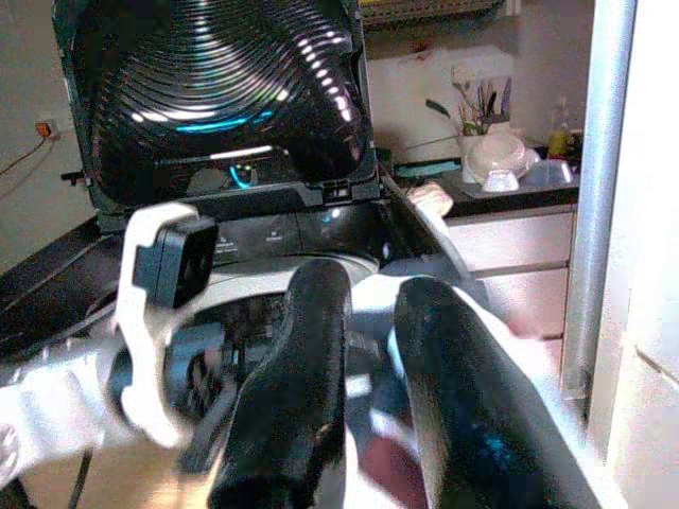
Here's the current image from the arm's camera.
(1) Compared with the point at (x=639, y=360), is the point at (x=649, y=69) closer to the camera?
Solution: Yes
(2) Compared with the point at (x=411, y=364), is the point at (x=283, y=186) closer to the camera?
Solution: No
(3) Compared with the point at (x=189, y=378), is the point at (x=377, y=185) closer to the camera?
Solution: No
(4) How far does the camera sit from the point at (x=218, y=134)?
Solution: Roughly 69 cm.
